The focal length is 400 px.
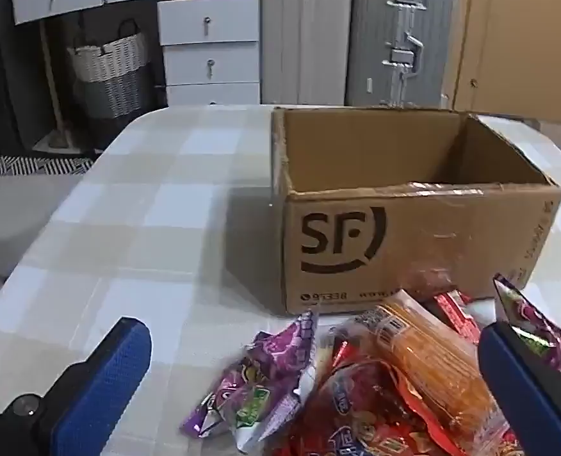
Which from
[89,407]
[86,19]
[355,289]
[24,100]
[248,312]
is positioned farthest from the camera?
[86,19]

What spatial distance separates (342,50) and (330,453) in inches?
50.47

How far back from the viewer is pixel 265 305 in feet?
0.977

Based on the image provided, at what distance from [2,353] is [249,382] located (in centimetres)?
20.8

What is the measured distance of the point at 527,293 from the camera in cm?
29.1

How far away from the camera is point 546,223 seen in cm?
24.1

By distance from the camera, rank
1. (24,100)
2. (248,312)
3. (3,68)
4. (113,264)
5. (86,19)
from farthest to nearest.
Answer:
(86,19) > (24,100) > (3,68) > (113,264) > (248,312)

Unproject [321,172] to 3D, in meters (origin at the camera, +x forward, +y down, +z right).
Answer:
(0.379, -0.054, 0.039)

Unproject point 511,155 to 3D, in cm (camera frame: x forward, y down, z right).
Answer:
(28.3, -5.9, 19.1)

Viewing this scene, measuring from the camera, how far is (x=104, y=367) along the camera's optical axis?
85 millimetres

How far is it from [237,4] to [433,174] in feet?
3.485

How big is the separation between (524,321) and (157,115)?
58.2 cm

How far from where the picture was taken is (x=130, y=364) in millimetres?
97

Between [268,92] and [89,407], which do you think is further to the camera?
[268,92]

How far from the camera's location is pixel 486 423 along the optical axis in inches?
6.16

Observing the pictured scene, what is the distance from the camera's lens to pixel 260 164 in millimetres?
467

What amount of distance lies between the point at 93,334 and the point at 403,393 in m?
0.232

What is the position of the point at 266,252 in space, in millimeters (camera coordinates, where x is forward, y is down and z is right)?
(347, 21, -13)

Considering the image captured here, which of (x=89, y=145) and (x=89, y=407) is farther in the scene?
(x=89, y=145)

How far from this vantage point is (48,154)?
1.476 m

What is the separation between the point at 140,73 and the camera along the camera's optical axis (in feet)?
4.560

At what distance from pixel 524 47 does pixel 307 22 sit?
4.071ft

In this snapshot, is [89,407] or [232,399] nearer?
[89,407]
